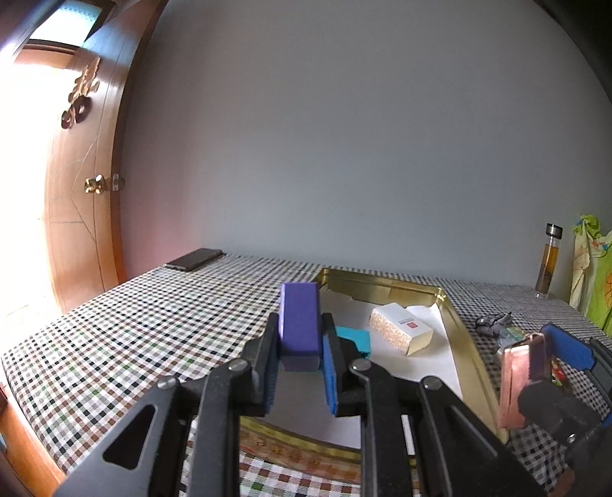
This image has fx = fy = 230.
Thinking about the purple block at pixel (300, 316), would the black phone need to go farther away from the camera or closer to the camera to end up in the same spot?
Closer.
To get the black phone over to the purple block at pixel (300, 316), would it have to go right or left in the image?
Right.
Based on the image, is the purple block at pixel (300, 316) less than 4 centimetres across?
Yes.
